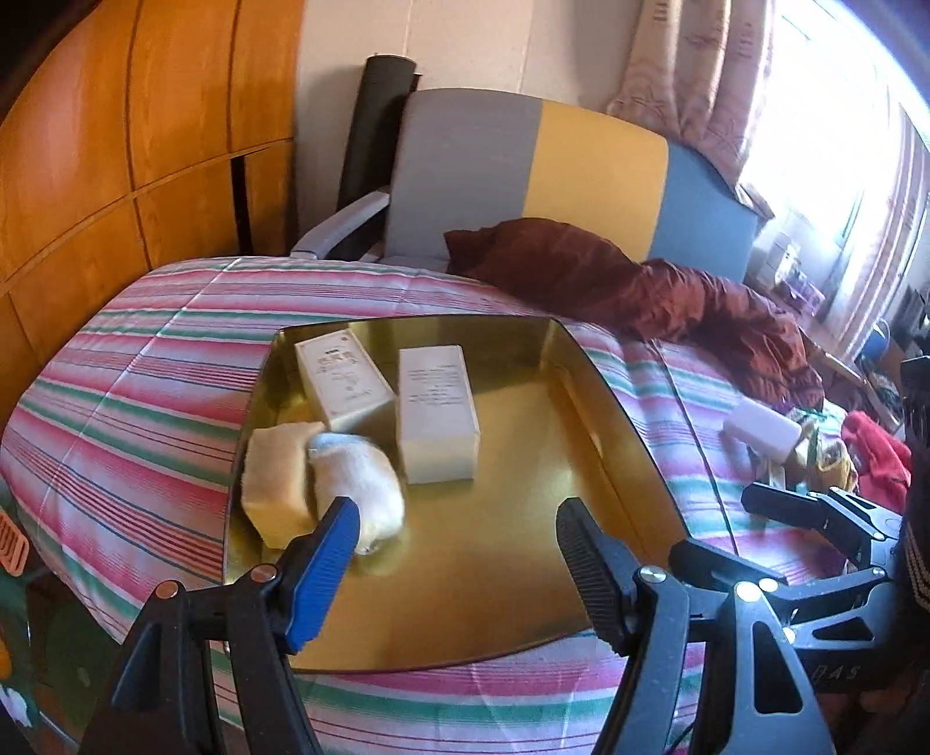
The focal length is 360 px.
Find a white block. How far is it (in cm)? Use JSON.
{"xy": [437, 420], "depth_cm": 23.3}
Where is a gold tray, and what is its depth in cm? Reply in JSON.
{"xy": [472, 580], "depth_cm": 21.2}
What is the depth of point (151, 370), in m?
0.31
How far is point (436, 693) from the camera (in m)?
0.16
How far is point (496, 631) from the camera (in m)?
0.19
